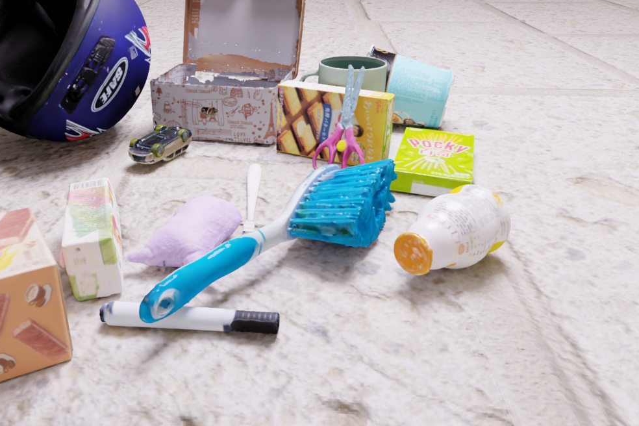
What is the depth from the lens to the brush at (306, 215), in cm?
50.3
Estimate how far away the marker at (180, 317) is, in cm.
43.0
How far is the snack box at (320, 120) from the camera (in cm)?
71.9
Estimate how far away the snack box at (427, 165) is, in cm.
69.3
